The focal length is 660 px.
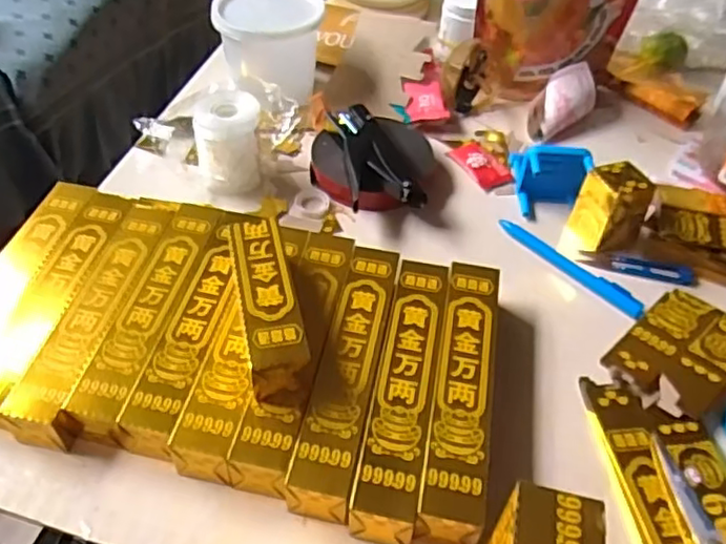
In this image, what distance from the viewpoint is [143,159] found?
0.699m

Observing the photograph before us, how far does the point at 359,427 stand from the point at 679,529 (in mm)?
233

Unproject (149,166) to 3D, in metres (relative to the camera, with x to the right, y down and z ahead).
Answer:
(-0.227, -0.112, 0.691)

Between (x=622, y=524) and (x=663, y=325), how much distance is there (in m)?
0.190

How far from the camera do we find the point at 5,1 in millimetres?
1157

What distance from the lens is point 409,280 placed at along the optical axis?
1.879ft

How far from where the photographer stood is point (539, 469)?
507 mm

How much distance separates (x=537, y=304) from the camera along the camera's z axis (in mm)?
613

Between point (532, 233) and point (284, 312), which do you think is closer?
point (284, 312)

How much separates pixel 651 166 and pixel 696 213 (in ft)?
0.435

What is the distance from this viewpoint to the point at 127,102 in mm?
1358

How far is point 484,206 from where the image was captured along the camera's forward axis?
0.696 metres

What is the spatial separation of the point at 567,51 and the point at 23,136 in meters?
0.884

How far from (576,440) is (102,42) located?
1.139m

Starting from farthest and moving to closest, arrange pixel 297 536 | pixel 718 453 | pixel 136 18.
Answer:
pixel 136 18, pixel 718 453, pixel 297 536

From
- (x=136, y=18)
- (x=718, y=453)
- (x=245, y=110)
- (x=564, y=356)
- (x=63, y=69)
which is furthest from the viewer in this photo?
(x=136, y=18)

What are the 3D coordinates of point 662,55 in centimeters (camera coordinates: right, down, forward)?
(38.1, -27.8, 86.7)

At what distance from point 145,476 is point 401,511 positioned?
0.635 ft

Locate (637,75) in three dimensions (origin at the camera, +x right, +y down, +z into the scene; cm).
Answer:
(35.8, -25.9, 88.8)

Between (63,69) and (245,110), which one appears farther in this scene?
(63,69)

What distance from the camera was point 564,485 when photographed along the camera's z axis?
1.630ft

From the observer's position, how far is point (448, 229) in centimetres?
67.4

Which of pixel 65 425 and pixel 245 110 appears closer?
pixel 65 425
